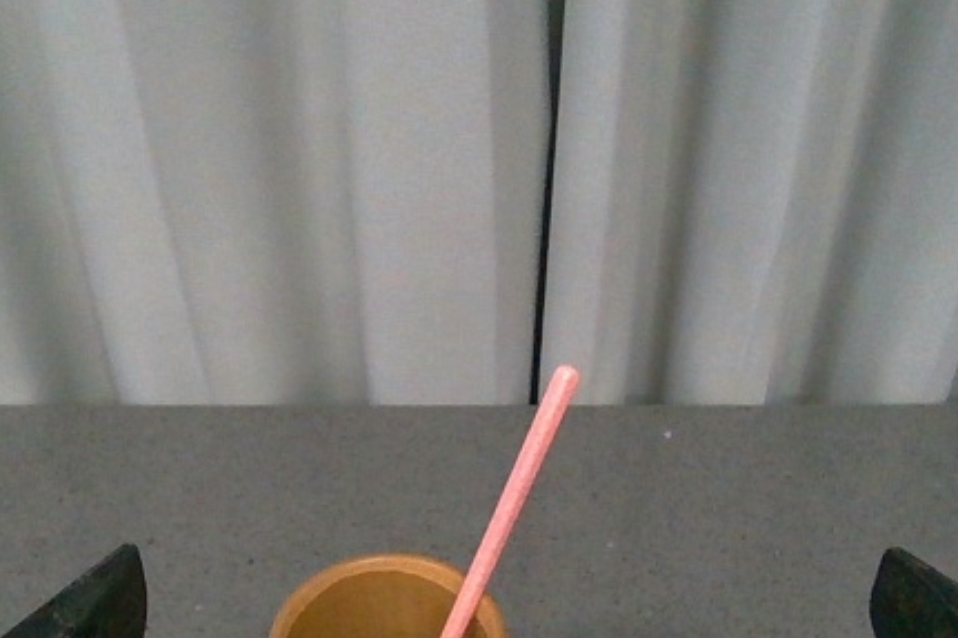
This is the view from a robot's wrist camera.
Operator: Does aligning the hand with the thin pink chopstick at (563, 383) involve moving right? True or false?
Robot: true
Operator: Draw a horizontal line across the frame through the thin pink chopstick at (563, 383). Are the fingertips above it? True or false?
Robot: false
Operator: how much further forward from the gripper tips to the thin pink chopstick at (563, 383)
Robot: 0.172 meters
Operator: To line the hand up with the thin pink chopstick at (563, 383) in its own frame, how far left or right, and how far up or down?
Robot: right by 0.038 meters and down by 0.077 meters
